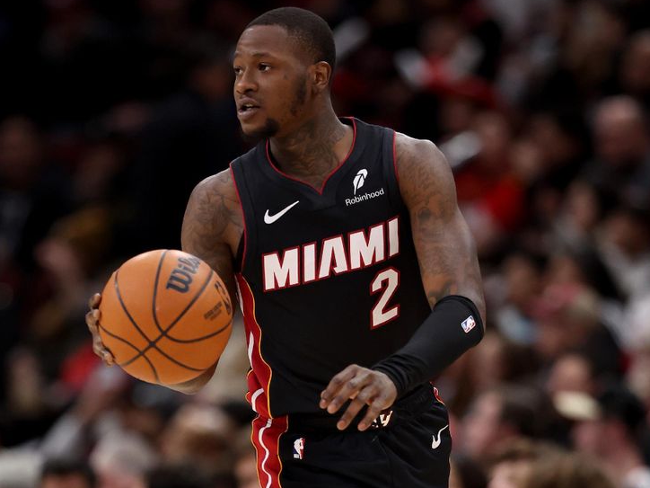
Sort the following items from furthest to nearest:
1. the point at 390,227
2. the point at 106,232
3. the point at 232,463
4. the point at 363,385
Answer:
1. the point at 106,232
2. the point at 232,463
3. the point at 390,227
4. the point at 363,385

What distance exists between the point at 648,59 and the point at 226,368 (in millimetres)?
4584

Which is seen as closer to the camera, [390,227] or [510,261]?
[390,227]

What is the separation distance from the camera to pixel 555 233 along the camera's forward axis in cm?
2123

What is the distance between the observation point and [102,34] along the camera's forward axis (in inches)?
1138

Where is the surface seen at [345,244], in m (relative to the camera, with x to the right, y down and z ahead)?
(0.08, 0.00, 10.13)

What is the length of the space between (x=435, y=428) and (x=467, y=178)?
12632 millimetres

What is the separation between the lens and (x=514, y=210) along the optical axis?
73.2 ft

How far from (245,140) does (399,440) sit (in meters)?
14.4

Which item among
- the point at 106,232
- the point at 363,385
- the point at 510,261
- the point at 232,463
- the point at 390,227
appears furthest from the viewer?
the point at 106,232

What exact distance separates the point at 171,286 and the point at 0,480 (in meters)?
8.13

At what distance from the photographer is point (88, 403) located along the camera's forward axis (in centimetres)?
2079

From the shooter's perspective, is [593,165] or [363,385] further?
[593,165]

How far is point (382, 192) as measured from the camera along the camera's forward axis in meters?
10.3

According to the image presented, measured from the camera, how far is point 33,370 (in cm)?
2360

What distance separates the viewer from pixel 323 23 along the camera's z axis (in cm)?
1044

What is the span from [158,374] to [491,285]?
11192 mm

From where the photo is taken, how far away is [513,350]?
1795cm

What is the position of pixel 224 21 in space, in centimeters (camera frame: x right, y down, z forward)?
(-105, -233, 2838)

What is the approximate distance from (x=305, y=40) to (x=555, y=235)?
11.2 m

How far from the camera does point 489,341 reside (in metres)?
17.9

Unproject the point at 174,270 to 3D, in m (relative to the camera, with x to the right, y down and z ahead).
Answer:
(-0.54, 0.10, 9.74)

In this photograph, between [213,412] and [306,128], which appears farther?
[213,412]
